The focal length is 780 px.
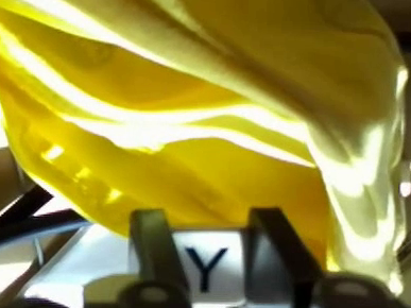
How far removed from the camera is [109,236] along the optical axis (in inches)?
11.23

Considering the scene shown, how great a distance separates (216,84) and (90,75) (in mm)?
40

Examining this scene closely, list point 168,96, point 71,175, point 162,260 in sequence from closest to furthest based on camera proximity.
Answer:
1. point 162,260
2. point 168,96
3. point 71,175

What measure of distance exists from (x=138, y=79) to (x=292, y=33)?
45mm

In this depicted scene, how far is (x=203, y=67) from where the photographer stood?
0.197 metres

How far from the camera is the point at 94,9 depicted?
0.627 ft

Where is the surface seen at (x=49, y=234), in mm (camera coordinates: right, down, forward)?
(-54, 28, 264)

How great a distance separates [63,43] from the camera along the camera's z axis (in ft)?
0.714

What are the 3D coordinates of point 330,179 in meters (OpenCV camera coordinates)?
(0.033, 0.007, 0.221)

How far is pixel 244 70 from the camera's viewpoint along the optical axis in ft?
0.657

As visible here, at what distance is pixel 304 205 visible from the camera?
258 millimetres

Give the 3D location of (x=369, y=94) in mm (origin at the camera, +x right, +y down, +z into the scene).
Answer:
(46, -17, 233)

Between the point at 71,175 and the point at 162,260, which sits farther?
the point at 71,175

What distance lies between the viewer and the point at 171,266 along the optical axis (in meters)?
0.141

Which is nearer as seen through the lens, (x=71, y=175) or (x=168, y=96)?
(x=168, y=96)

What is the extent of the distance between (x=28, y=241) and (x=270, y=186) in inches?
3.49

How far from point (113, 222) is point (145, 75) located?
0.055 metres

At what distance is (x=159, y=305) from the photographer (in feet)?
0.407

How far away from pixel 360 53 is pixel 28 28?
99mm

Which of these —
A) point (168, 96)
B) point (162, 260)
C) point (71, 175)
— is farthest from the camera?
point (71, 175)

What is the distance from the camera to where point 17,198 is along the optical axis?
0.269m

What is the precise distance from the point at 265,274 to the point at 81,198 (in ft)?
0.326
